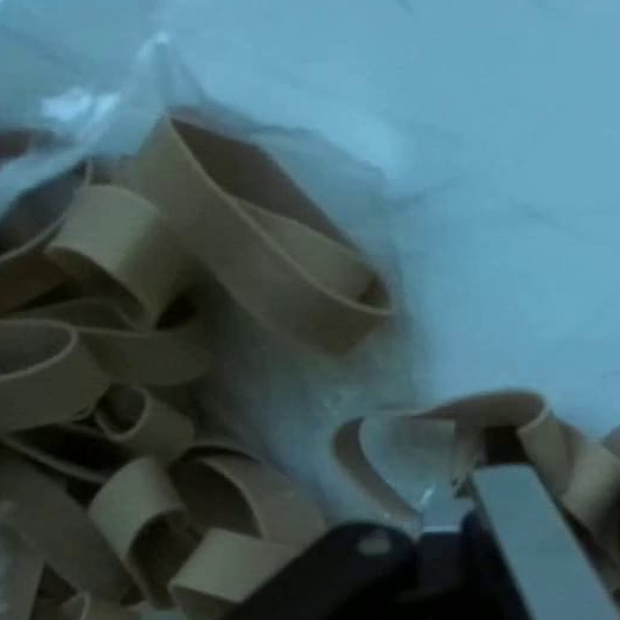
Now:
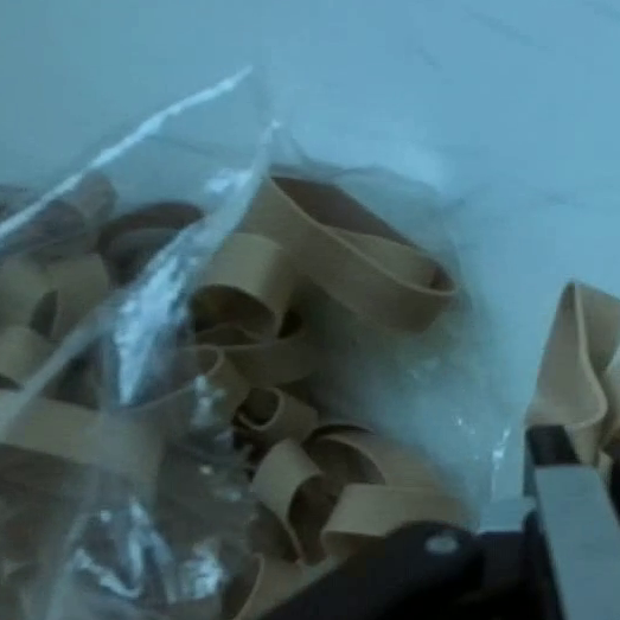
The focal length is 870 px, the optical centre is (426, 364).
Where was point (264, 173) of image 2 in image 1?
[162, 113]
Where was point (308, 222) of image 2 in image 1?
[209, 187]
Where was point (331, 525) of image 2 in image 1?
[181, 577]
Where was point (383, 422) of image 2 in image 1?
[278, 455]
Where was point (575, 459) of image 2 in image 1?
on the gripper
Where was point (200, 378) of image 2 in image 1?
[43, 361]
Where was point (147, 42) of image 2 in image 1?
out of view
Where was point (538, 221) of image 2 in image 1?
[509, 239]
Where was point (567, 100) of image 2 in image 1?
[572, 87]
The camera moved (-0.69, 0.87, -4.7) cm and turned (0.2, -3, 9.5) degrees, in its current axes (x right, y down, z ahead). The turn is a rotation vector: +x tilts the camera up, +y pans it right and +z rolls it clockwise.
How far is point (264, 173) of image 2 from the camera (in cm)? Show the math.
Match in image 1: (162, 113)
Lens distortion: small
Without the rotation = (162, 113) rotated by (-0.2, 3, -9.5) degrees = (174, 163)
Disparity in x = 174 - 264 = -90 px
Pixels from centre = 174 - 426 = -252 px
Depth = (focal length × move right - pixels from centre × move ahead) / disparity = (870 × (-0.69) - (-252) × (-4.7)) / (-90) = (-600.3 - 1184.4) / (-90) = -1784.7 / (-90) = 19.8 cm
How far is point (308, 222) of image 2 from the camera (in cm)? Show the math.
Match in image 1: (209, 187)
Lens distortion: small
Without the rotation = (209, 187) rotated by (-0.2, 3, -9.5) degrees = (231, 226)
Disparity in x = 231 - 308 = -77 px
Pixels from centre = 231 - 426 = -195 px
Depth = (focal length × move right - pixels from centre × move ahead) / disparity = (870 × (-0.69) - (-195) × (-4.7)) / (-77) = (-600.3 - 916.5) / (-77) = -1516.8 / (-77) = 19.7 cm
